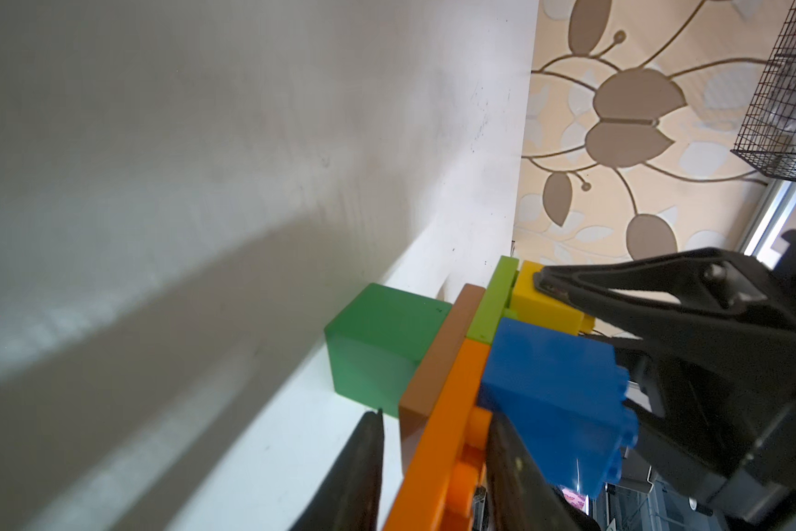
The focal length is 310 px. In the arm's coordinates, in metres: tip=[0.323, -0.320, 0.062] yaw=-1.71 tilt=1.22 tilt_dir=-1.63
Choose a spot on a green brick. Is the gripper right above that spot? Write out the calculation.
Green brick: at (382, 341)
Where the gripper would land: (312, 386)
Error right in the picture ≈ 0.013 m
Error up in the picture ≈ 0.015 m
Picture right, in the arm's axes = (cos(yaw), sin(yaw)) = (cos(-1.71), sin(-1.71)) = (-0.139, -0.990)
Picture up, in the arm's axes = (-sin(yaw), cos(yaw)) = (0.990, -0.139)
Move = error right × picture right + error up × picture up = 0.013 × (-0.139, -0.990) + 0.015 × (0.990, -0.139) = (0.013, -0.015) m
Goal = tip + move = (0.323, -0.320) + (0.013, -0.015) = (0.336, -0.335) m
Length of the move = √(0.013² + (-0.015)²) = 0.01985 m
Lined up (within 0.02 m)? 0.01985 < 0.02, so yes
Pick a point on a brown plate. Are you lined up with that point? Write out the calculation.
Brown plate: at (440, 360)
Where the gripper would land: (312, 386)
Error right in the picture ≈ 0.011 m
Error up in the picture ≈ 0.015 m
Picture right, in the arm's axes = (cos(yaw), sin(yaw)) = (cos(-1.71), sin(-1.71)) = (-0.139, -0.990)
Picture up, in the arm's axes = (-sin(yaw), cos(yaw)) = (0.990, -0.139)
Move = error right × picture right + error up × picture up = 0.011 × (-0.139, -0.990) + 0.015 × (0.990, -0.139) = (0.013, -0.013) m
Goal = tip + move = (0.323, -0.320) + (0.013, -0.013) = (0.336, -0.333) m
Length of the move = √(0.013² + (-0.013)²) = 0.018 m
Lined up (within 0.02 m)? 0.018 < 0.02, so yes
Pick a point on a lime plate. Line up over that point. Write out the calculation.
Lime plate: at (497, 297)
Where the gripper would land: (312, 386)
Error right in the picture ≈ 0.050 m
Error up in the picture ≈ 0.017 m
Picture right, in the arm's axes = (cos(yaw), sin(yaw)) = (cos(-1.71), sin(-1.71)) = (-0.139, -0.990)
Picture up, in the arm's axes = (-sin(yaw), cos(yaw)) = (0.990, -0.139)
Move = error right × picture right + error up × picture up = 0.050 × (-0.139, -0.990) + 0.017 × (0.990, -0.139) = (0.010, -0.052) m
Goal = tip + move = (0.323, -0.320) + (0.010, -0.052) = (0.333, -0.372) m
Length of the move = √(0.010² + (-0.052)²) = 0.053 m
Lined up before moving (within 0.02 m)? 0.053 ≥ 0.02, so no
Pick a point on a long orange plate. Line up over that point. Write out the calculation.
Long orange plate: at (444, 437)
Where the gripper would land: (312, 386)
Error right in the picture ≈ -0.013 m, ignoring height (the point only appears right of the landing spot because of the viewpoint)
Error up in the picture ≈ 0.014 m, ignoring height (the point only appears below the landing spot because of the viewpoint)
Picture right, in the arm's axes = (cos(yaw), sin(yaw)) = (cos(-1.71), sin(-1.71)) = (-0.139, -0.990)
Picture up, in the arm's axes = (-sin(yaw), cos(yaw)) = (0.990, -0.139)
Move = error right × picture right + error up × picture up = -0.013 × (-0.139, -0.990) + 0.014 × (0.990, -0.139) = (0.016, 0.011) m
Goal = tip + move = (0.323, -0.320) + (0.016, 0.011) = (0.339, -0.309) m
Length of the move = √(0.016² + 0.011²) = 0.019 m
Lined up before moving (within 0.02 m)? 0.019 < 0.02, so yes
